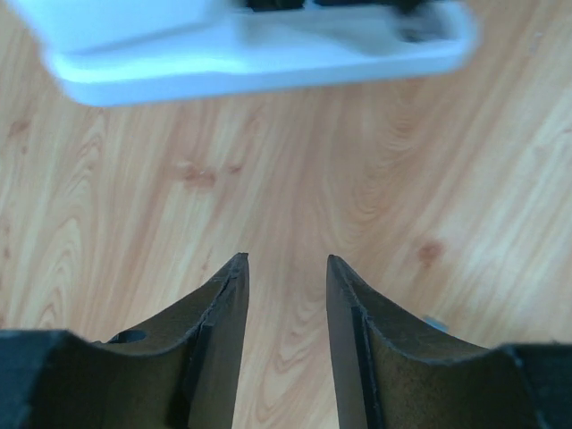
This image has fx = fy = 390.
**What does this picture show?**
An open black gripper over a light wood-grain surface, with a blurry white object holding something dark at the top of the frame.

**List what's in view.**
Black gripper fingers, blurry white object with dark parts, wood-grain surface, small blue bit by the right finger

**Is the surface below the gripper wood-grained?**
Yes, it has a light wood grain with a few darker knots.

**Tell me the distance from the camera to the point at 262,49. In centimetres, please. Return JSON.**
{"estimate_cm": 8.7}

